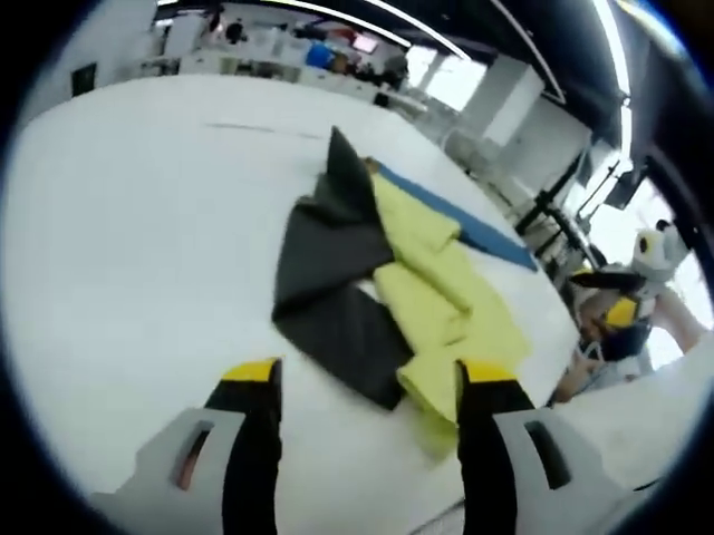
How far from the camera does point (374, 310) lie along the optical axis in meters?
0.203

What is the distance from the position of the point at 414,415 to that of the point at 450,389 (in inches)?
1.37

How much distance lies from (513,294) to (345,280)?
0.998 ft

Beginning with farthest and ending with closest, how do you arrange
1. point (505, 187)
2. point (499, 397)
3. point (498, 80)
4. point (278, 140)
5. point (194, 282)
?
point (505, 187)
point (498, 80)
point (278, 140)
point (194, 282)
point (499, 397)

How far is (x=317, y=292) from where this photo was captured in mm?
185

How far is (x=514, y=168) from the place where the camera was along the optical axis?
148.67 inches

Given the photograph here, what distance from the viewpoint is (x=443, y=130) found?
2113 millimetres

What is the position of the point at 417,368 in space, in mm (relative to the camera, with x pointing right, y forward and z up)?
(35, 151, -75)

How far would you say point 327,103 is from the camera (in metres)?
0.642

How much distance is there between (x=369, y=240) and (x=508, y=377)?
198 millimetres

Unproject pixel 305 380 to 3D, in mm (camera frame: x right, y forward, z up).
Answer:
(-42, 144, -82)

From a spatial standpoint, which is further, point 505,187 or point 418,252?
point 505,187

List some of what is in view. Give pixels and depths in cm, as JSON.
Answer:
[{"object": "blue sleeve", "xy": [474, 226], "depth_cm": 43.8}, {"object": "bunched yellow fabric", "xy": [446, 301], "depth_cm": 24.3}]

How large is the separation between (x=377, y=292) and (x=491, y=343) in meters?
0.154

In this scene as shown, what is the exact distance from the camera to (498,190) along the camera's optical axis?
13.692 ft

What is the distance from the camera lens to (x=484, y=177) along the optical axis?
2.966 meters

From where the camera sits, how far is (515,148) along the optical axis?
3673mm

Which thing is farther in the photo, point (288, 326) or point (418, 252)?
point (418, 252)
